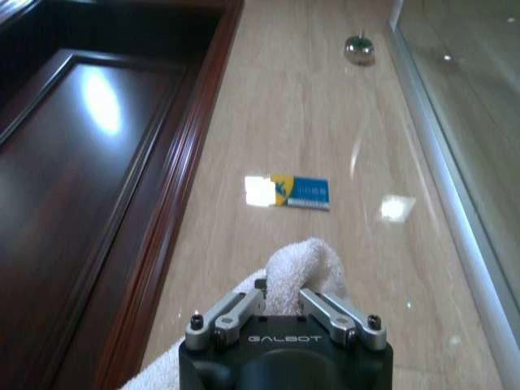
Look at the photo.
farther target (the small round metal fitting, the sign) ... The small round metal fitting.
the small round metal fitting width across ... 8.6 centimeters.
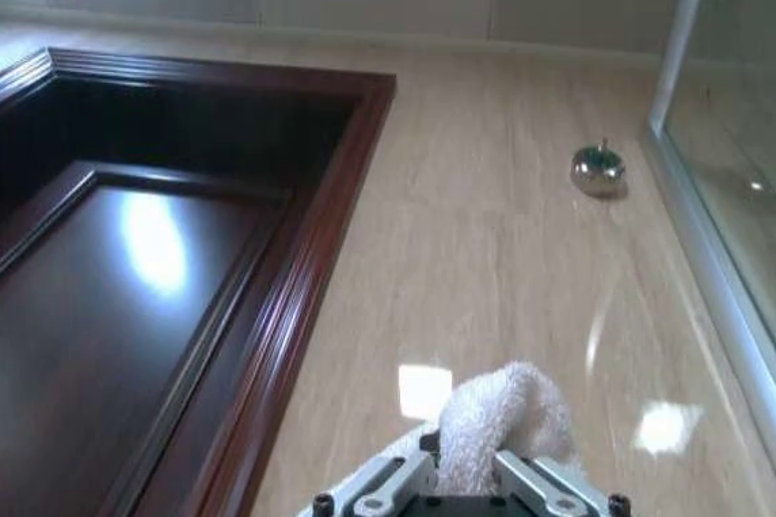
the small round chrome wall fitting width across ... 8.8 centimeters.
